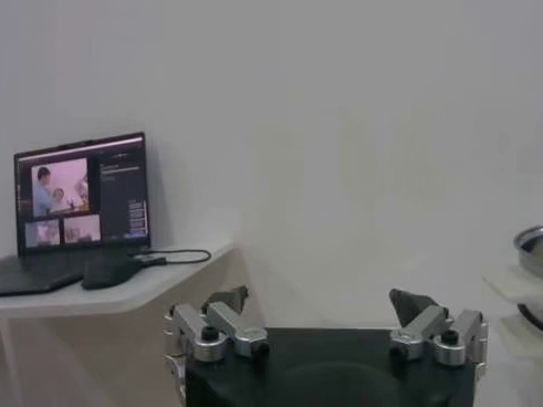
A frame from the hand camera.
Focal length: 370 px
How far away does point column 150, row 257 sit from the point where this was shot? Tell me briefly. 27.7 inches, roughly.
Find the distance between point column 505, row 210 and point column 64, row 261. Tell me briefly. About 33.9 inches.
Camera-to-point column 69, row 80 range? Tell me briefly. About 36.3 inches.
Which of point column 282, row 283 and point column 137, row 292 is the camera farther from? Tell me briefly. Point column 282, row 283, I'd say.
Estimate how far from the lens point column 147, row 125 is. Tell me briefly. I'd say 34.1 inches.
